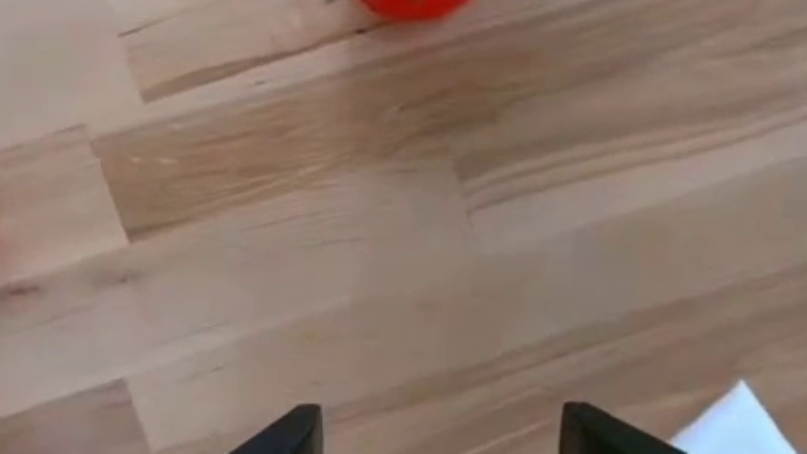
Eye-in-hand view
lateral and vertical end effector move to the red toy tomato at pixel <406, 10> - 0.01 metres to the left / 0.08 metres up
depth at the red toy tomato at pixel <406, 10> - 0.19 metres
